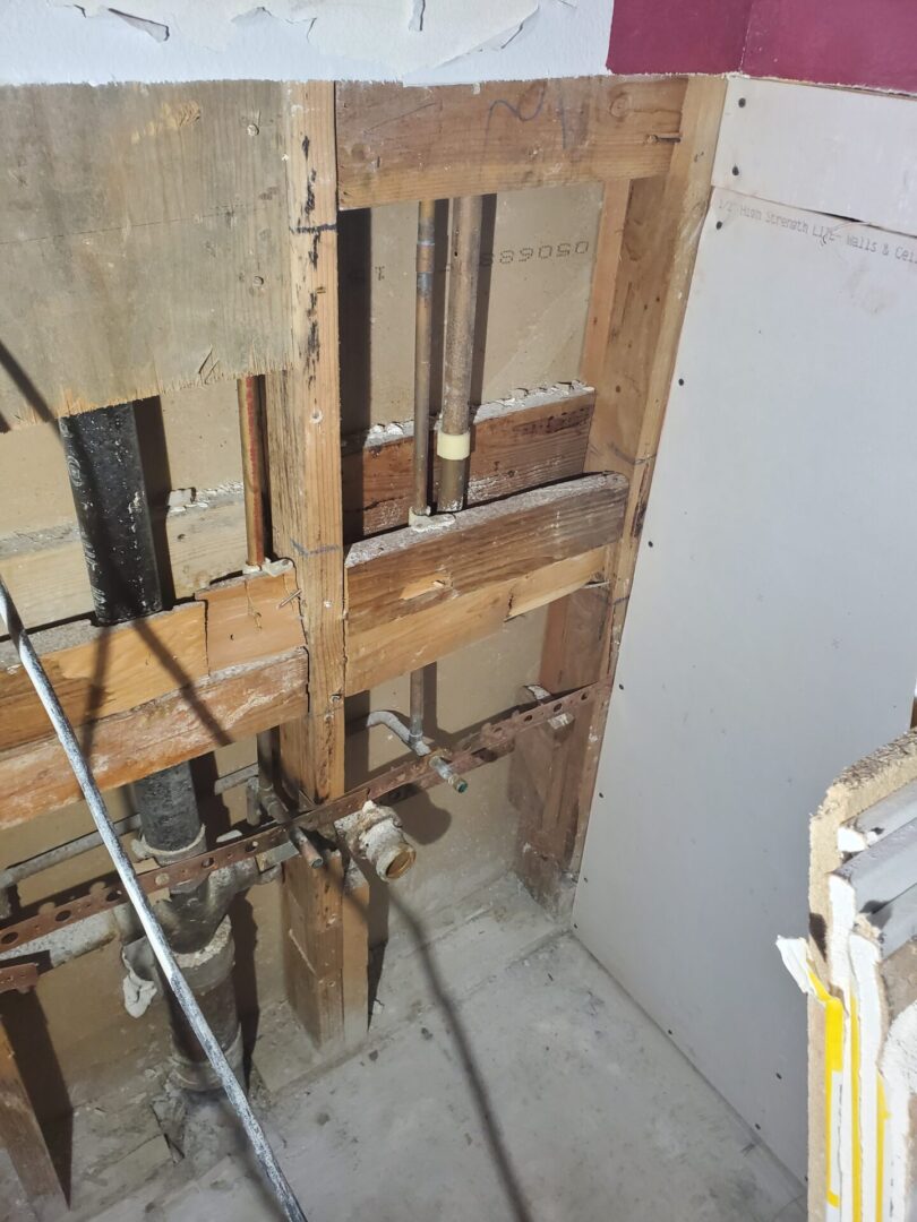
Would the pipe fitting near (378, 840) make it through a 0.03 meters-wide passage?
No.
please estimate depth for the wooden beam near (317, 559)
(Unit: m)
It's roughly 1.24 meters from the lens.
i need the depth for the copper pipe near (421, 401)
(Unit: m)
Roughly 1.30 meters.
